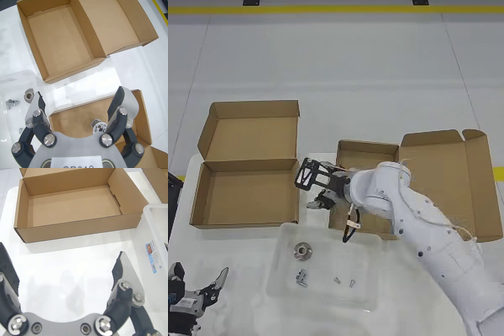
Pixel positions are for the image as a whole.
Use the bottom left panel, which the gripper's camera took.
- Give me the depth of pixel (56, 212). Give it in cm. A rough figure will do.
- ~35 centimetres
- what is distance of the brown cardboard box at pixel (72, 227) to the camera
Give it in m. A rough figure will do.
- ~0.28 metres
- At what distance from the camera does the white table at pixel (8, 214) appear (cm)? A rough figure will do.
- ~33 centimetres
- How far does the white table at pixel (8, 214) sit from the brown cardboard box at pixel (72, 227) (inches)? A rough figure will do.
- ~9 inches
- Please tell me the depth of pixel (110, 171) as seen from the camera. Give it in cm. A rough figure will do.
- ~40 centimetres
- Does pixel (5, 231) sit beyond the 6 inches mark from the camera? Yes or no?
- yes
